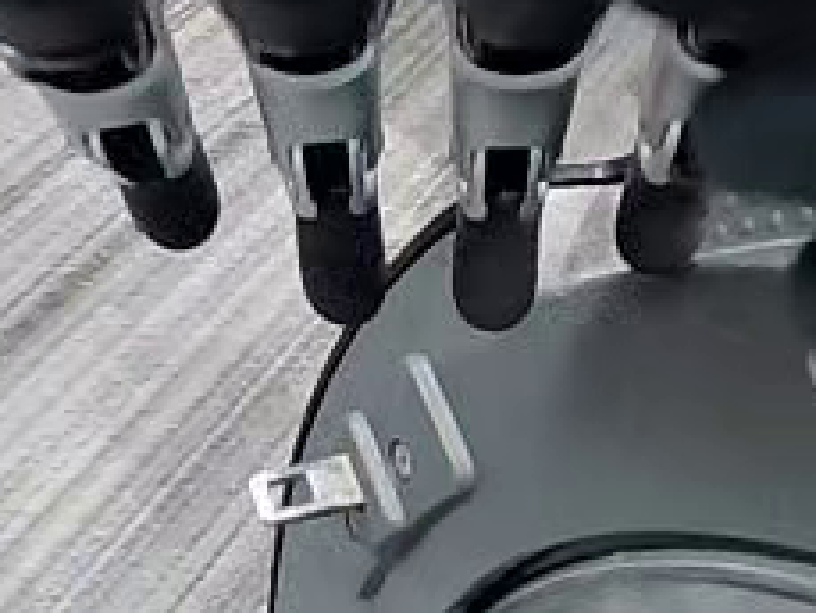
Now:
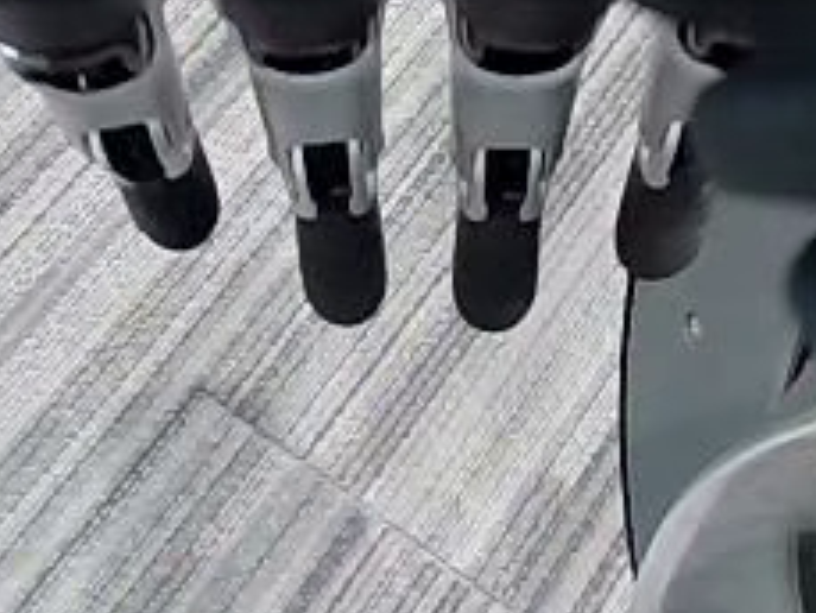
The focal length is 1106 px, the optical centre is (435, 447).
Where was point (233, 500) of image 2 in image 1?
out of view
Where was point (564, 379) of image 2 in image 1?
out of view
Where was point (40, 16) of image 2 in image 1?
on the gripper
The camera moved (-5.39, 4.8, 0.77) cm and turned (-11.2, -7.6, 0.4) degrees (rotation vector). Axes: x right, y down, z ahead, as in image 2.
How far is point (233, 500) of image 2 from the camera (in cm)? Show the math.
Match in image 1: out of view, so can't triangulate
Depth ≈ 56.6 cm
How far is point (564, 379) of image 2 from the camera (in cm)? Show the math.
Match in image 1: out of view, so can't triangulate
Depth ≈ 62.4 cm
